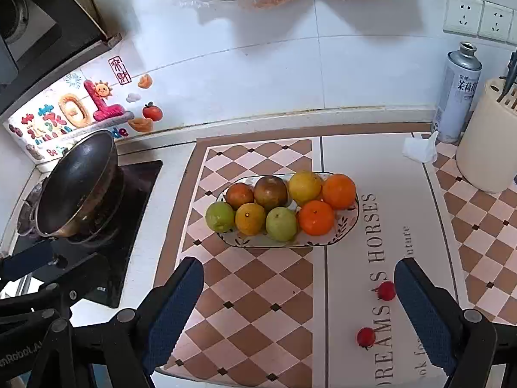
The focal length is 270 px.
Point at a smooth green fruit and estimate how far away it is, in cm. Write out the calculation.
Position in the image: (219, 215)
Opposite edges: (220, 201), (220, 232)
Size in the image = 232 − 201 = 31 px
Actual size ≈ 5.5 cm
Depth = focal length × actual size / size in the image = 270 × 5.5 / 31 = 47.9 cm
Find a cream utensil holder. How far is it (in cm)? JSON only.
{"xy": [498, 139], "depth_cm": 37.6}
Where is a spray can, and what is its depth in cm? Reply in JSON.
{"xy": [463, 69], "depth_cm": 41.0}
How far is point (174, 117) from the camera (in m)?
0.630
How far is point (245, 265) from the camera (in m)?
0.458
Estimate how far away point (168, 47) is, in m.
0.466
